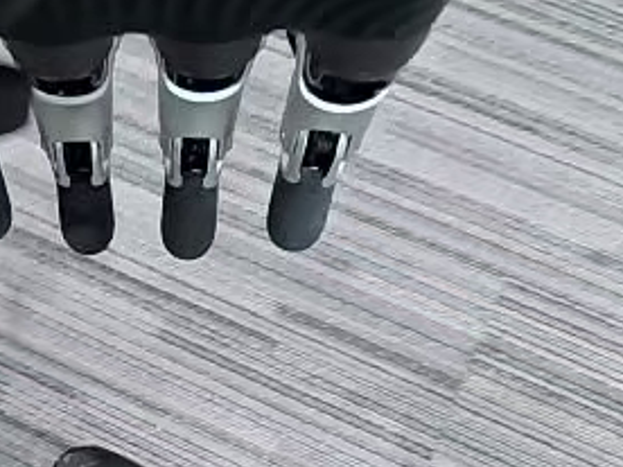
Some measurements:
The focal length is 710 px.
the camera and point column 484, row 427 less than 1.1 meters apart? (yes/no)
Yes.

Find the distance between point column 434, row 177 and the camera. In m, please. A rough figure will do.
Looks like 0.73 meters.

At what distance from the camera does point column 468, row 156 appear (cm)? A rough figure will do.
Close to 74 centimeters.

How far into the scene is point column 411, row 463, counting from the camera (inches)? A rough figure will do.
25 inches.

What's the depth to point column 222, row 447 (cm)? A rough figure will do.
Around 60 centimeters.

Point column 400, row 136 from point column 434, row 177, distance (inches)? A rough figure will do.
Estimated: 2 inches.

